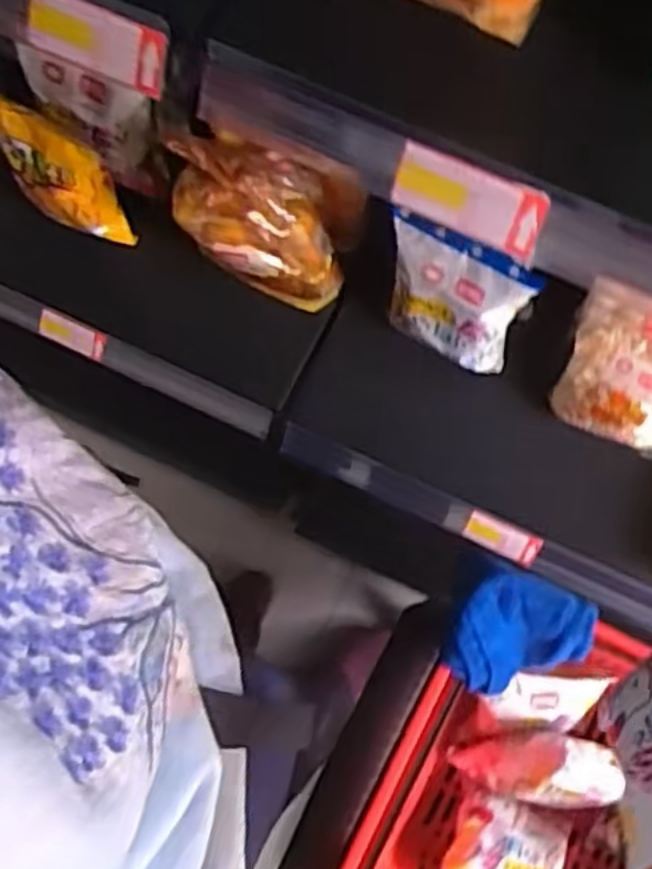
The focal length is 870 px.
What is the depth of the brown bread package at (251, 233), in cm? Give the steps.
Endpoints: (161, 139), (361, 223)
Real size ≈ 24.9 cm
Size in pixels = sqrt((361 - 161)^2 + (223 - 139)^2) = 217 px
Distance from the camera = focal length * real size / size in pixels = 870 * 24.9 / 217 = 99.8 cm
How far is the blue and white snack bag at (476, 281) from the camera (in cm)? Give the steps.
Endpoints: (392, 212), (543, 286)
Real size ≈ 19.9 cm
Size in pixels = sqrt((543 - 392)^2 + (286 - 212)^2) = 168 px
Distance from the camera = focal length * real size / size in pixels = 870 * 19.9 / 168 = 103.1 cm
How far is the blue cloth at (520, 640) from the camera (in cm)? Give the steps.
Endpoints: (446, 632), (594, 631)
Real size ≈ 13.2 cm
Size in pixels = sqrt((594 - 446)^2 + (632 - 631)^2) = 148 px
Distance from the camera = focal length * real size / size in pixels = 870 * 13.2 / 148 = 77.6 cm
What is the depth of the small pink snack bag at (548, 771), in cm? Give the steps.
Endpoints: (447, 752), (625, 782)
Real size ≈ 18.0 cm
Size in pixels = sqrt((625 - 447)^2 + (782 - 752)^2) = 181 px
Distance from the camera = focal length * real size / size in pixels = 870 * 18.0 / 181 = 86.5 cm
